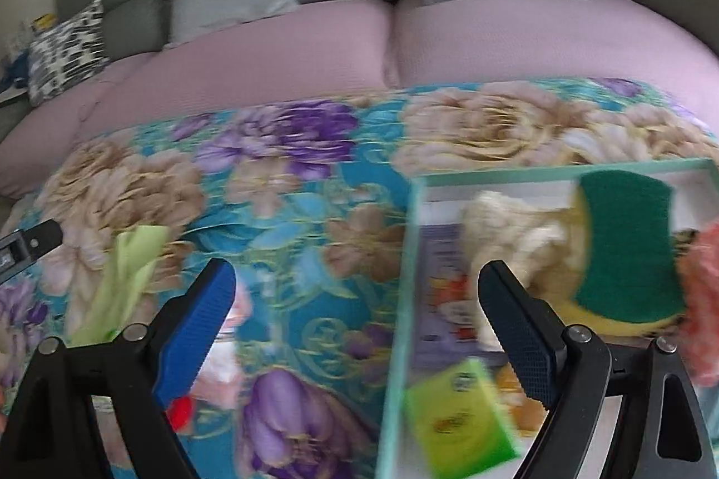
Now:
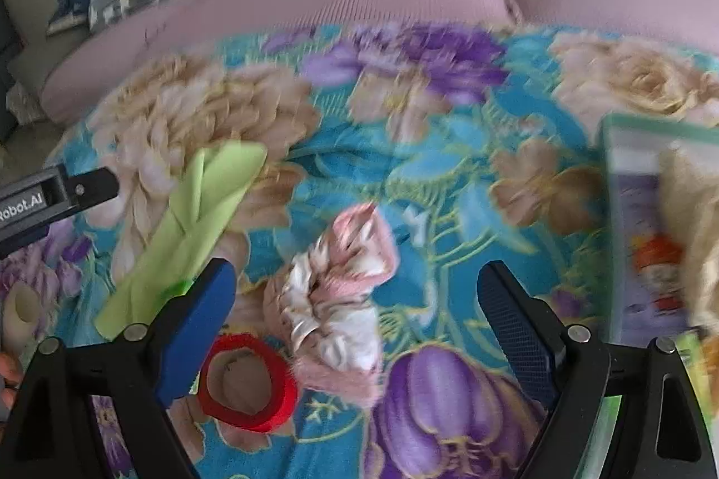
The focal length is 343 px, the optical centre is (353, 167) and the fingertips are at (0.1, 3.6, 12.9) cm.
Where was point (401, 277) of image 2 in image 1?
[254, 320]
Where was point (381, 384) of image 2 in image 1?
[246, 396]
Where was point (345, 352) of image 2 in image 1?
[213, 371]
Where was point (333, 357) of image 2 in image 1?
[207, 375]
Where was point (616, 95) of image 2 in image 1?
[457, 149]
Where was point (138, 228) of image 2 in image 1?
[82, 294]
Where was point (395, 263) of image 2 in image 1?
[248, 310]
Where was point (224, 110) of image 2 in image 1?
[140, 196]
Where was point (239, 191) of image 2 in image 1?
[150, 263]
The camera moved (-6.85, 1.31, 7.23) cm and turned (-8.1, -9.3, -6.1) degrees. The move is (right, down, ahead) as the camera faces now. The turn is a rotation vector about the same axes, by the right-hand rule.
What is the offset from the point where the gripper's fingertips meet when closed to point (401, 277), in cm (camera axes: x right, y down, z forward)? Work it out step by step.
Match in image 1: (254, 320)
Lens distortion: too large to triangulate
Estimated depth ≈ 17.5 cm
Right of the camera ≈ 2.6 cm
Down from the camera ≈ 5.9 cm
Offset = (right, down, depth) − fingertips = (2.6, 5.9, 17.5) − (0.1, 3.6, 12.9) = (2.5, 2.3, 4.6) cm
Would closing now pinch that exact spot? no
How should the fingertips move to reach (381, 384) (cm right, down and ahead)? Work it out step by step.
Match in image 1: (246, 396)
Lens distortion: too large to triangulate
Estimated depth ≈ 14.0 cm
Right of the camera ≈ 1.4 cm
Down from the camera ≈ 10.4 cm
Offset = (right, down, depth) − fingertips = (1.4, 10.4, 14.0) − (0.1, 3.6, 12.9) = (1.3, 6.8, 1.1) cm
Would closing now pinch that exact spot? no
